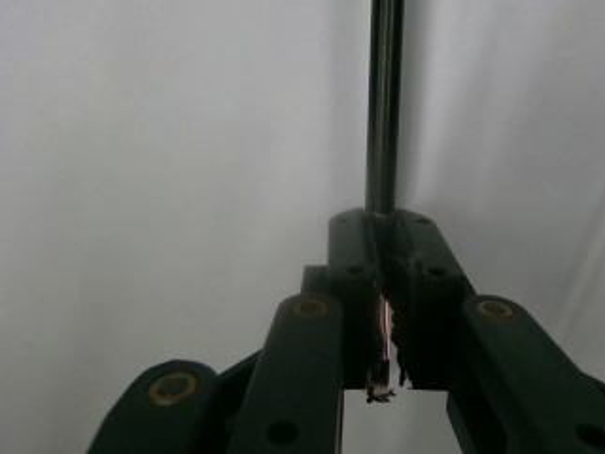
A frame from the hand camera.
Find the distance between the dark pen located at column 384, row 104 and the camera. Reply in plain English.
About 3 inches from the camera.
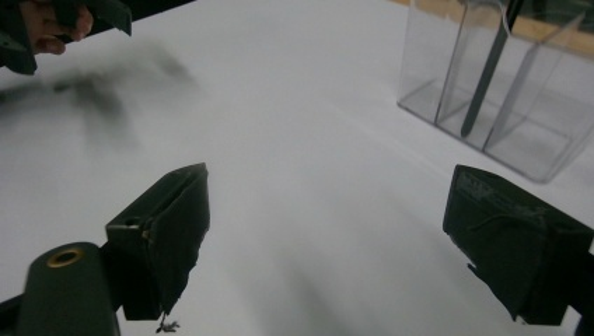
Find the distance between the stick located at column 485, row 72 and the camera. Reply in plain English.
About 7 inches from the camera.
